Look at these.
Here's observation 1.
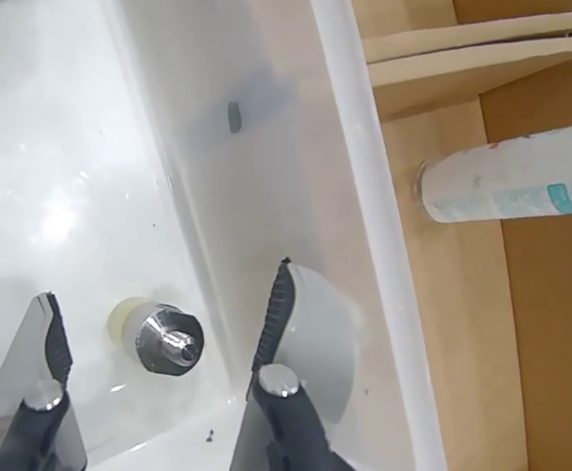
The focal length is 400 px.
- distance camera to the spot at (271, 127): 13 cm.
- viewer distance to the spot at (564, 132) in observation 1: 21 cm.
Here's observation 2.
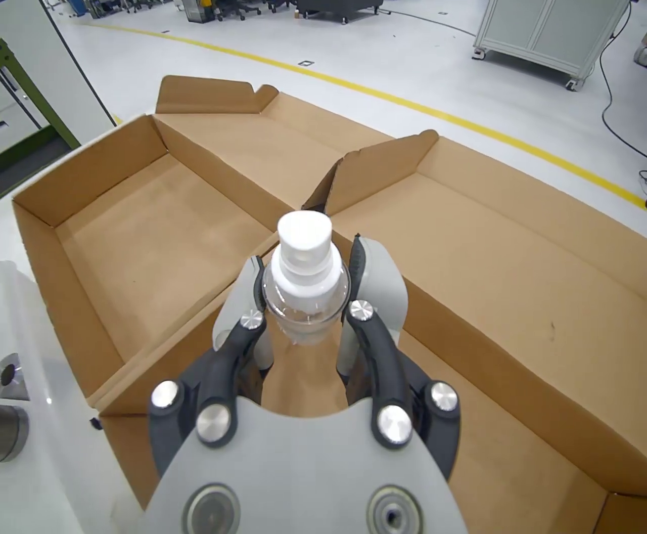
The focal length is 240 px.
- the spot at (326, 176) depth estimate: 21 cm.
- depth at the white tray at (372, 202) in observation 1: 11 cm.
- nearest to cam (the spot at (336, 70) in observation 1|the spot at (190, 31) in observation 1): The spot at (336, 70) in observation 1.
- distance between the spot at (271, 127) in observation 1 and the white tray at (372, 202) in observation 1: 4 cm.
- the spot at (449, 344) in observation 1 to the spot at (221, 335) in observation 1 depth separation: 10 cm.
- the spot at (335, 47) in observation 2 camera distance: 234 cm.
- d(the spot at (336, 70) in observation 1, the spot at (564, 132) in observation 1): 15 cm.
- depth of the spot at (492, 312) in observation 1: 31 cm.
